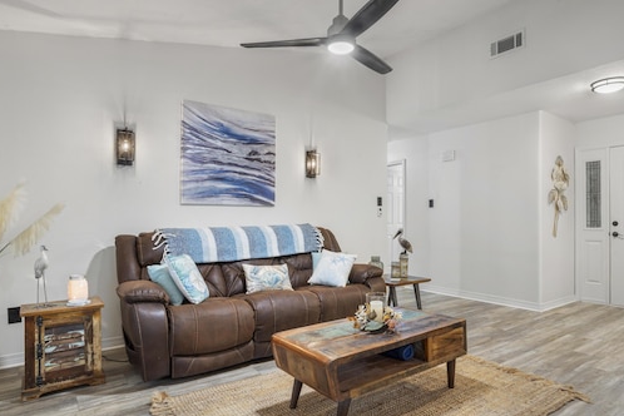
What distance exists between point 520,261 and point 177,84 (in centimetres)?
428

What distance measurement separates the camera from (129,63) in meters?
3.69

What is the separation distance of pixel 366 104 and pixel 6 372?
14.5ft

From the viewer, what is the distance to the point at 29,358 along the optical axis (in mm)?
2557

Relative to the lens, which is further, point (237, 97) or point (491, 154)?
point (491, 154)

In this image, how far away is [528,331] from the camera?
3.67 meters

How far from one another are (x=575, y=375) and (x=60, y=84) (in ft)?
14.8

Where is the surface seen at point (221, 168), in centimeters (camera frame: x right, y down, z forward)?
(-89, -38, 406)

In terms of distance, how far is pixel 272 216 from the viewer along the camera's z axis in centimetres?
434

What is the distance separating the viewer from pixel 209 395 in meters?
2.50

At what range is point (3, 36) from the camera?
10.6 feet

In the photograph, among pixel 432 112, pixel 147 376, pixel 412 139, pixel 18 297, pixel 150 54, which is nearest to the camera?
pixel 147 376

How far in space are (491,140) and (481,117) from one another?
0.37 m

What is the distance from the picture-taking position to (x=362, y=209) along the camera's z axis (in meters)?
5.03

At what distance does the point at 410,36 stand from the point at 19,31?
3.62m

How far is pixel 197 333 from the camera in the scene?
2743 mm

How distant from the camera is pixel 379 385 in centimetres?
201

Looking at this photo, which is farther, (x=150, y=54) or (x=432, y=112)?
(x=432, y=112)

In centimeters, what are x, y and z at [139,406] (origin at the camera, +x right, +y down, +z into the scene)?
(-102, 119, 241)

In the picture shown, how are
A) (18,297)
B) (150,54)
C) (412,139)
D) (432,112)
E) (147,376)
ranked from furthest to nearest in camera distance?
(412,139), (432,112), (150,54), (18,297), (147,376)

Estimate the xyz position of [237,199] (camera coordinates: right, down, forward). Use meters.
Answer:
(-0.74, -0.08, 4.12)

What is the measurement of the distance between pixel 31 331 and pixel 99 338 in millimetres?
369

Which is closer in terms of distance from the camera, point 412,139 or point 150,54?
point 150,54
